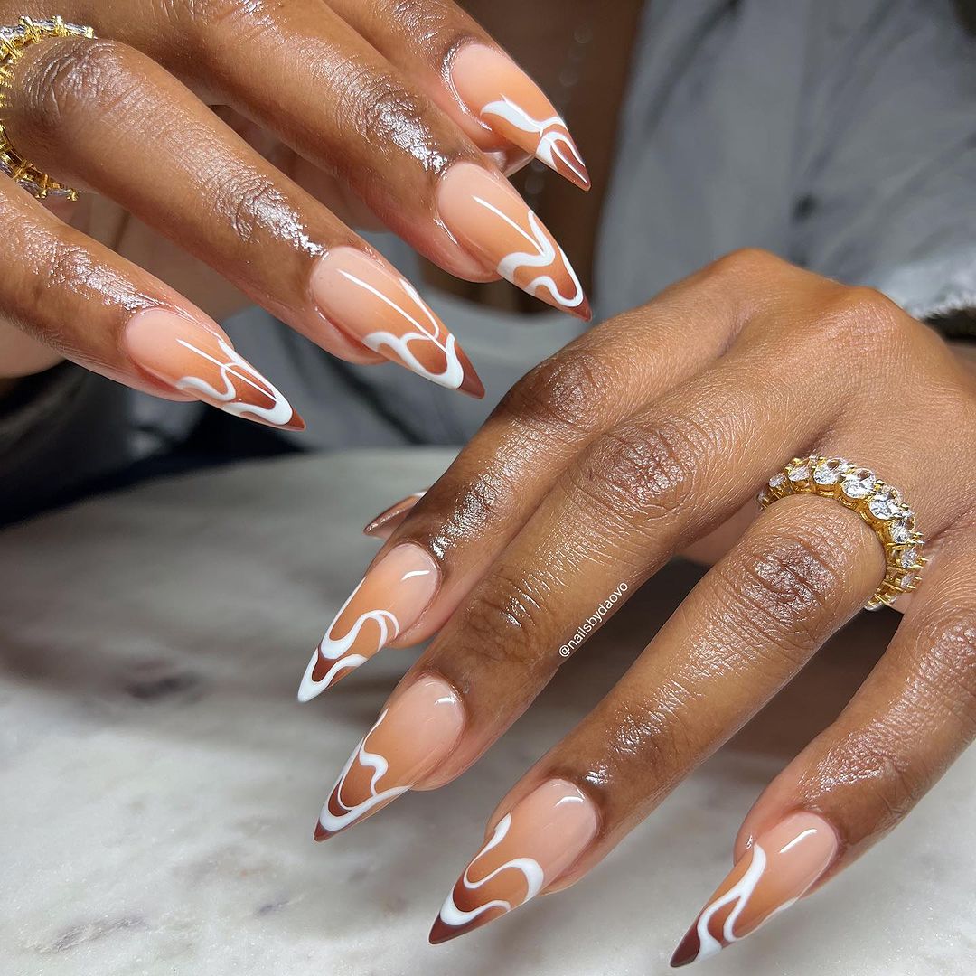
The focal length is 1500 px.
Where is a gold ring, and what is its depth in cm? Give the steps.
Pixel: (867, 507)
Endpoints: (794, 458), (922, 569)
Span in the image = sqrt((922 - 794)**2 + (569 - 458)**2) = 169 px
Physical span ~ 2.0 cm
Distance from the camera = focal length * physical span / span in the image = 1500 * 2.0 / 169 = 17.8 cm
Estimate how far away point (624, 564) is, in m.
0.17
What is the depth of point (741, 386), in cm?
18.5
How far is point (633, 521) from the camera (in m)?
0.18
